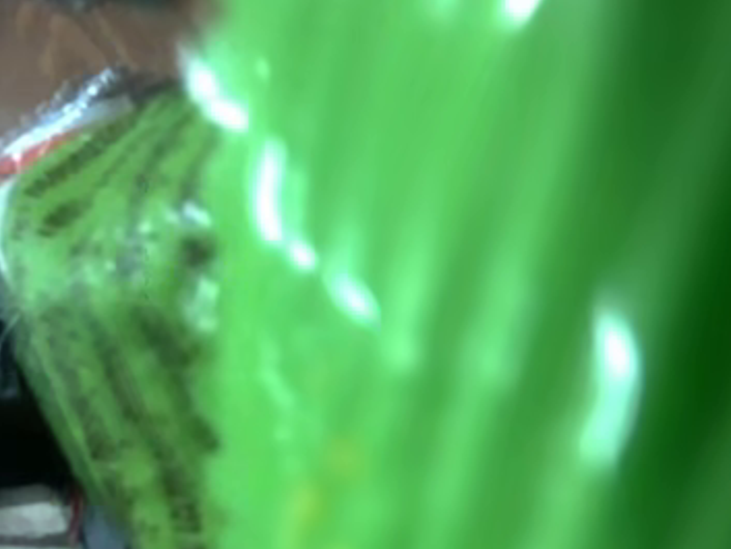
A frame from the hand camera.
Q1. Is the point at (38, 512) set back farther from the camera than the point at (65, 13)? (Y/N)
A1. N

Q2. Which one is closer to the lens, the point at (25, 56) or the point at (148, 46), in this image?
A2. the point at (148, 46)

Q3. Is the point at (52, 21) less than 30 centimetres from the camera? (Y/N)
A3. N

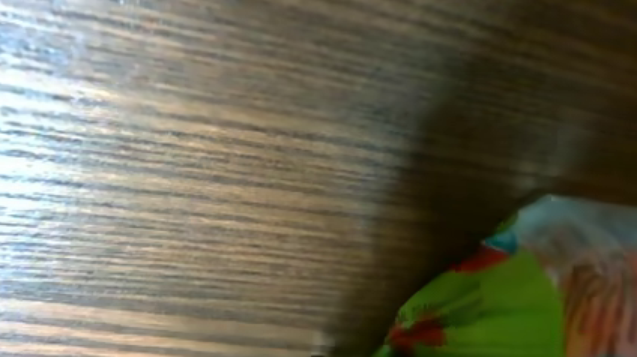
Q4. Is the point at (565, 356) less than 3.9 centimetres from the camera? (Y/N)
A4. N

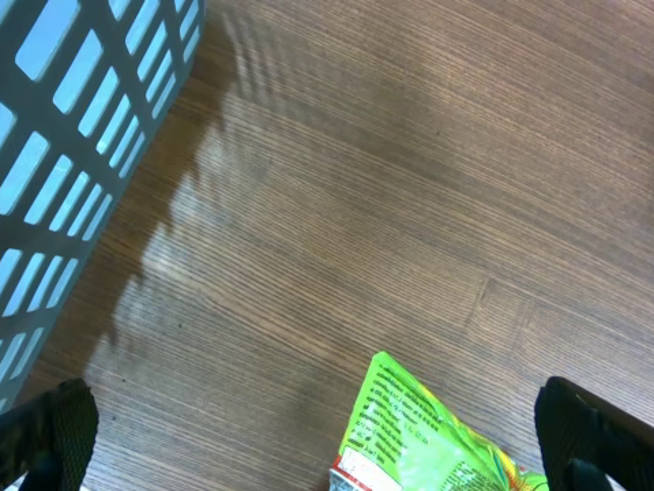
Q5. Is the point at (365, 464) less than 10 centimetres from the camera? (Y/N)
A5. N

